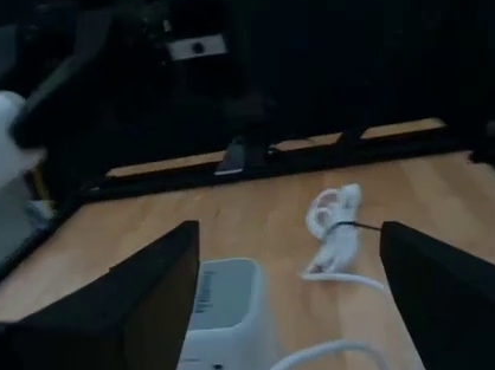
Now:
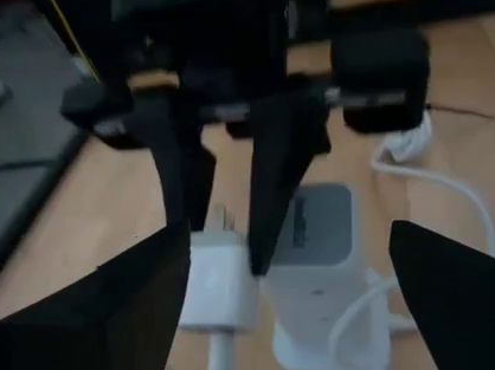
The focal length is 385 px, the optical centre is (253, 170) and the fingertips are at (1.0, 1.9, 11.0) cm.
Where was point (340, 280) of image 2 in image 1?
[241, 349]
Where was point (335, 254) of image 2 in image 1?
[234, 317]
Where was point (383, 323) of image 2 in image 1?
out of view
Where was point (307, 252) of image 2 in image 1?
[206, 316]
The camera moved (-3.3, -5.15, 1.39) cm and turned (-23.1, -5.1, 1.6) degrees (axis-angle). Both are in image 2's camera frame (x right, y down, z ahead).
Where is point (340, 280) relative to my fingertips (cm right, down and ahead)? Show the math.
Match in image 1: (241, 349)
Lens distortion: small
Corrected for the turn = (241, 349) rotated by (23.1, 5.1, -1.6) degrees = (278, 182)
Parallax in y = 182 - 280 = -98 px
Pixels from centre = 182 - 170 = 12 px
Depth = (focal length * move down - pixels from centre * move ahead) / parallax = (385 * (-5.15) - 12 * 1.39) / (-98) = (-1982.75 - 16.68) / (-98) = -1999.43 / (-98) = 20.4 cm
Right of the camera = (x - centre x) * depth / focal length = (340 - 253) * 20.4 / 385 = 4.6 cm
Down from the camera = (y - centre y) * depth / focal length = (280 - 170) * 20.4 / 385 = 5.8 cm
From the fingertips = (right, down, depth) - fingertips = (4.6, 5.8, 20.4) - (1.0, 1.9, 11.0) = (3.6, 3.9, 9.4) cm
Would closing now pinch that exact spot? no
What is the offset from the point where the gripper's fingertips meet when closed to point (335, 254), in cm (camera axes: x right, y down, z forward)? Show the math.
Match in image 1: (234, 317)
Lens distortion: small
Corrected for the turn = (234, 317) rotated by (23.1, 5.1, -1.6) degrees = (271, 155)
Parallax in y = 155 - 254 = -99 px
Pixels from centre = 155 - 170 = -15 px
Depth = (focal length * move down - pixels from centre * move ahead) / parallax = (385 * (-5.15) - (-15) * 1.39) / (-99) = (-1982.75 - (-20.85)) / (-99) = -1961.9 / (-99) = 19.8 cm
Right of the camera = (x - centre x) * depth / focal length = (335 - 253) * 19.8 / 385 = 4.2 cm
Down from the camera = (y - centre y) * depth / focal length = (254 - 170) * 19.8 / 385 = 4.3 cm
From the fingertips = (right, down, depth) - fingertips = (4.2, 4.3, 19.8) - (1.0, 1.9, 11.0) = (3.2, 2.4, 8.8) cm
Would closing now pinch that exact spot? no
